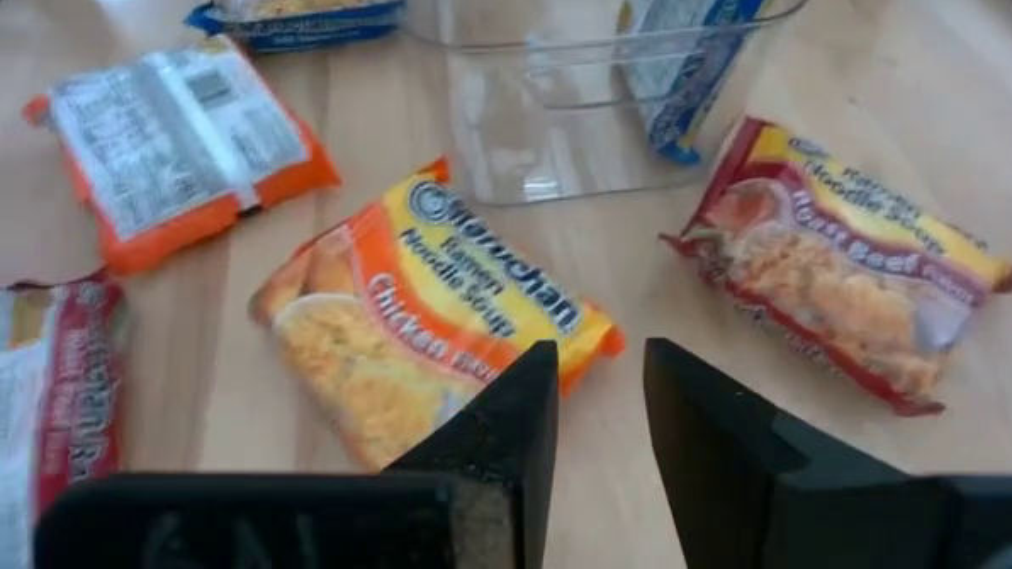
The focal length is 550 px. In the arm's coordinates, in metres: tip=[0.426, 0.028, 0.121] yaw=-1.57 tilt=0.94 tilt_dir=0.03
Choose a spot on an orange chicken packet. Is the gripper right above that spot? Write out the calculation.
Orange chicken packet: at (191, 152)
Spot straight below the gripper: (586, 492)
Gap right in the image ≈ -0.191 m
Gap up in the image ≈ 0.151 m
Image right, in the arm's axes = (cos(yaw), sin(yaw)) = (cos(-1.57), sin(-1.57)) = (0.001, -1.000)
Image up, in the arm's axes = (-sin(yaw), cos(yaw)) = (1.000, 0.001)
Move = gap right × image right + gap up × image up = -0.191 × (0.001, -1.000) + 0.151 × (1.000, 0.001) = (0.151, 0.191) m
Target = tip + move = (0.426, 0.028) + (0.151, 0.191) = (0.577, 0.219) m
Distance to move = √(0.151² + 0.191²) = 0.243 m
Lined up (within 0.02 m)? 0.243 ≥ 0.02, so no
